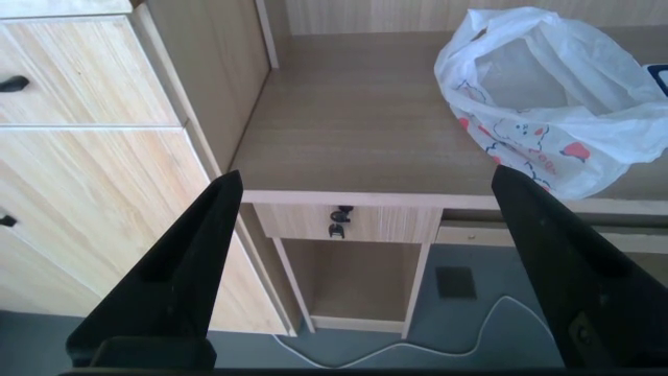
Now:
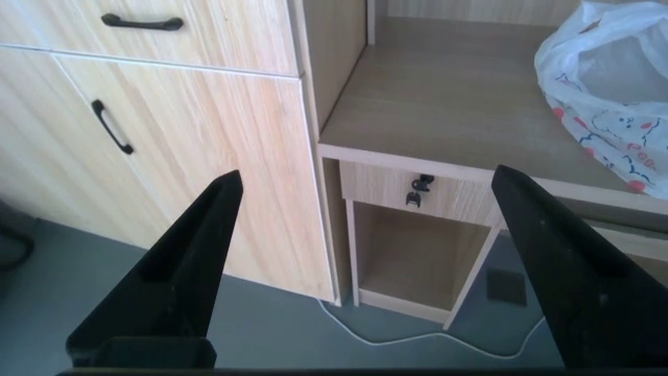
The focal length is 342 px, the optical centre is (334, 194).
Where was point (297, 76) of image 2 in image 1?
[180, 125]
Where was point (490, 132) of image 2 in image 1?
[401, 150]
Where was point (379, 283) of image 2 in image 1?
[330, 307]
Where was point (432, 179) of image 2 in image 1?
[351, 208]
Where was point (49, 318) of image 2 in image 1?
out of view
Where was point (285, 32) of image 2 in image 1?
[151, 82]
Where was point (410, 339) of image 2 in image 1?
[371, 356]
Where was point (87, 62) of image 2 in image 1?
out of view
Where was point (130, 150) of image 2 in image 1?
[13, 222]
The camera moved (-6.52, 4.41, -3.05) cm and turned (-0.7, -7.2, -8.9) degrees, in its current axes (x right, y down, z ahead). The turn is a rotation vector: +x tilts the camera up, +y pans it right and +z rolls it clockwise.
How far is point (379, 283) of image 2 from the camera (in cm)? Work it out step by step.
Match in image 1: (330, 307)
Lens distortion: small
Without the rotation = (330, 307) rotated by (0.7, 7.2, 8.9) degrees = (356, 304)
Parallax in x = 356 − 379 = -23 px
Pixels from centre = 356 − 334 = 22 px
Depth = (focal length × move right − pixels from centre × move ahead) ÷ parallax = (342 × (-6.52) − 22 × (-3.05)) ÷ (-23) = (-2229.84 − (-67.1)) ÷ (-23) = -2162.74 ÷ (-23) = 94.0 cm
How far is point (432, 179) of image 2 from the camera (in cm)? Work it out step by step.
Match in image 1: (351, 208)
Lens distortion: small
Without the rotation = (351, 208) rotated by (0.7, 7.2, 8.9) degrees = (392, 210)
Parallax in x = 392 − 432 = -40 px
Pixels from centre = 392 − 334 = 58 px
Depth = (focal length × move right − pixels from centre × move ahead) ÷ parallax = (342 × (-6.52) − 58 × (-3.05)) ÷ (-40) = (-2229.84 − (-176.9)) ÷ (-40) = -2052.94 ÷ (-40) = 51.3 cm
